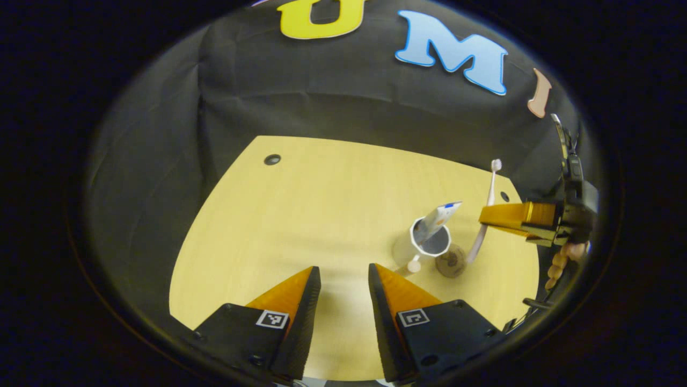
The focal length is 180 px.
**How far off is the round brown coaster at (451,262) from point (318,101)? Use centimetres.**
~65 cm

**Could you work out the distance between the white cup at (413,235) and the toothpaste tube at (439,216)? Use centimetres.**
~7 cm

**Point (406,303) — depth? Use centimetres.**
~8 cm

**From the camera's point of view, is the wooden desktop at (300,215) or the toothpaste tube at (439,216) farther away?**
The wooden desktop

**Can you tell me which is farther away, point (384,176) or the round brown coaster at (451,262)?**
Point (384,176)

